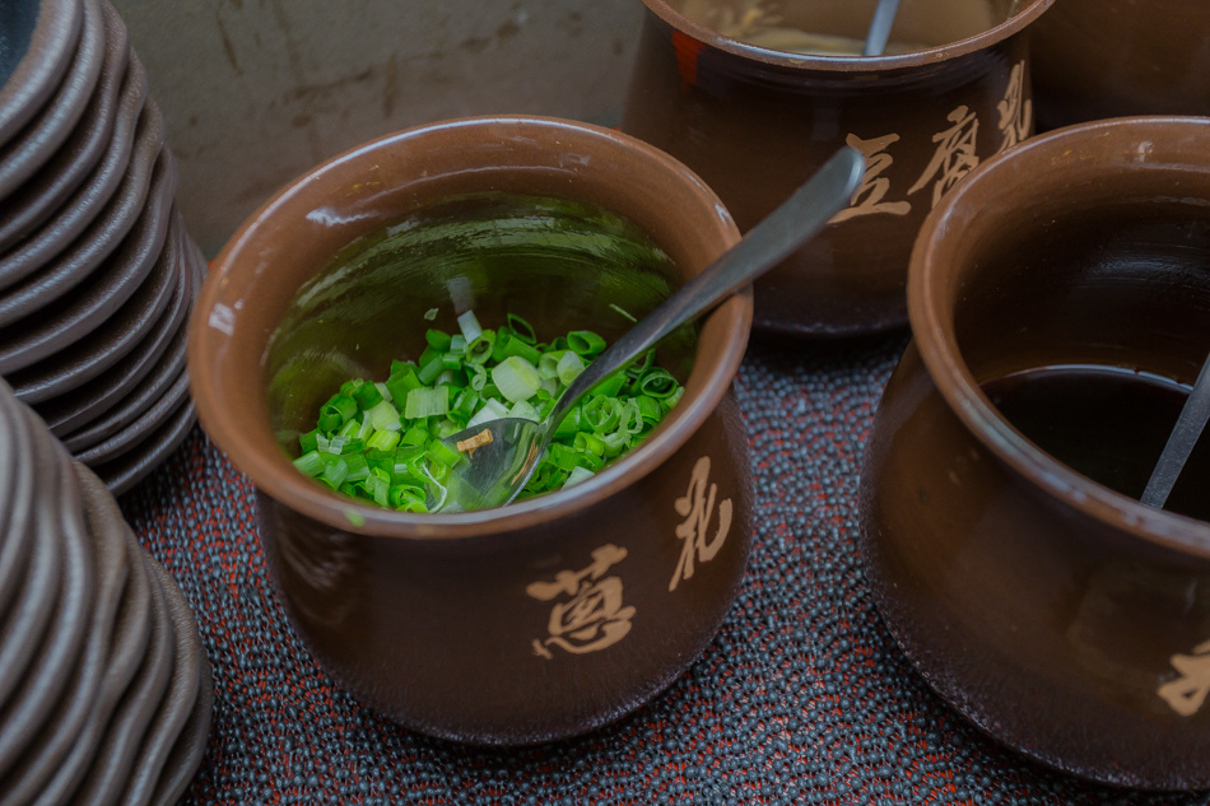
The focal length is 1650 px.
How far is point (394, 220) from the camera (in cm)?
41.2
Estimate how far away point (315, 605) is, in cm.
37.6
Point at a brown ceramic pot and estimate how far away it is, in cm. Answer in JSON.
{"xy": [515, 565], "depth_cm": 35.1}
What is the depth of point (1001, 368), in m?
0.446
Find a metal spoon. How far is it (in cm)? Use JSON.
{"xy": [685, 303], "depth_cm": 37.6}
